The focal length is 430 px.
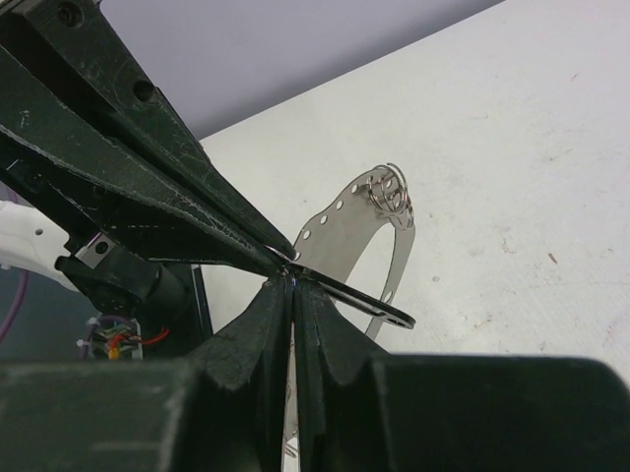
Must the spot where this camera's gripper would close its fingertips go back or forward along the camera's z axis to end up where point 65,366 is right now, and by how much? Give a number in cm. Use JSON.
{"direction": "back", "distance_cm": 11.6}

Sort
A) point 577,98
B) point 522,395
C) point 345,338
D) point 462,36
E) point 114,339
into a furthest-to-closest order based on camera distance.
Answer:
point 462,36
point 577,98
point 114,339
point 345,338
point 522,395

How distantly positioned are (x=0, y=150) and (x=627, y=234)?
484 millimetres

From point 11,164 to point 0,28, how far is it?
0.04m

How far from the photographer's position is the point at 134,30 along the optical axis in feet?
1.71

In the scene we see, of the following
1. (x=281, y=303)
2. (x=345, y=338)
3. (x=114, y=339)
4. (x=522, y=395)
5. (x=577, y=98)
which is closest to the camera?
(x=522, y=395)

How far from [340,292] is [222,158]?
1.677ft

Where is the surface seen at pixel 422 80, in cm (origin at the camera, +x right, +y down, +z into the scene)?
(14.9, -21.6, 59.5)

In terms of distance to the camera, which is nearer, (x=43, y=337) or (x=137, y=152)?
(x=137, y=152)

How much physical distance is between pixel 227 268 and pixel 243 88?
290mm

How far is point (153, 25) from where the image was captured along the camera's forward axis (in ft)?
1.72

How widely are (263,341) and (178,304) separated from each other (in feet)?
1.32

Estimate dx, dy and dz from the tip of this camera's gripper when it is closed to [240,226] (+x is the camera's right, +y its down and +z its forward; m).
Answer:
(-0.019, -0.021, 0.007)

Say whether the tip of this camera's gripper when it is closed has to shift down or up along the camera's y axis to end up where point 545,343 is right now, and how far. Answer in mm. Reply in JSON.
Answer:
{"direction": "down", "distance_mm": 76}

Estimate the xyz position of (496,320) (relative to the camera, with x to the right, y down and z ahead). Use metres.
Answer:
(0.166, 0.077, 0.396)

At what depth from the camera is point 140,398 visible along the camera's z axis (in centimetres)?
3.1

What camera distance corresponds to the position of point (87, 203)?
16.6 centimetres

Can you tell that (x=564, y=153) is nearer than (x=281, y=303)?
No

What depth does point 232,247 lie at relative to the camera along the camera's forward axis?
0.15 metres

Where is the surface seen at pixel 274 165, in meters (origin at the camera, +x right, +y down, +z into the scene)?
(-0.056, -0.096, 0.580)

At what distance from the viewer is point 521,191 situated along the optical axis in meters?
0.46

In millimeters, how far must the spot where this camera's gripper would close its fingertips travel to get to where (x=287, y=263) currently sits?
14

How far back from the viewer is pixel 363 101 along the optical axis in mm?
603

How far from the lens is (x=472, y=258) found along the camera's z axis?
43.5cm

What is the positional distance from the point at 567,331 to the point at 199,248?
1.134 ft

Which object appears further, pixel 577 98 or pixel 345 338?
pixel 577 98

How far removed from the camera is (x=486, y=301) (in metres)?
0.41
